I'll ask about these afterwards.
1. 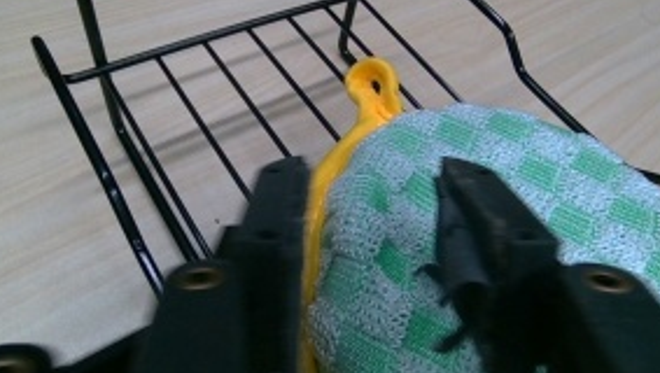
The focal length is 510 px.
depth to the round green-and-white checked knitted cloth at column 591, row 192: 11.4 cm
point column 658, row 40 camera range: 28.7 cm
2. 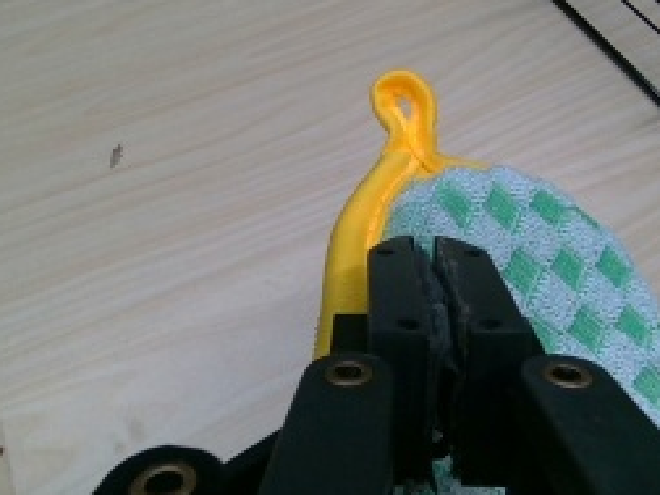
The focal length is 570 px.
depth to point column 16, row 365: 25.1 cm
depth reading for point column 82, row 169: 30.9 cm
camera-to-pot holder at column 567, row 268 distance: 14.7 cm
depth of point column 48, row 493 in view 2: 22.1 cm
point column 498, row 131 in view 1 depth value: 12.5 cm
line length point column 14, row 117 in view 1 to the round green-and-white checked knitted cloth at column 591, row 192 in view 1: 19.5 cm
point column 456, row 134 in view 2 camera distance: 30.4 cm
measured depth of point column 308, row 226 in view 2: 27.8 cm
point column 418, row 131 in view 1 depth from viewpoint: 12.2 cm
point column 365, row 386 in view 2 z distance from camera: 7.0 cm
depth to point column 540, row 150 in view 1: 12.1 cm
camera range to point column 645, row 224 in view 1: 12.1 cm
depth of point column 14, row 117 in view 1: 18.9 cm
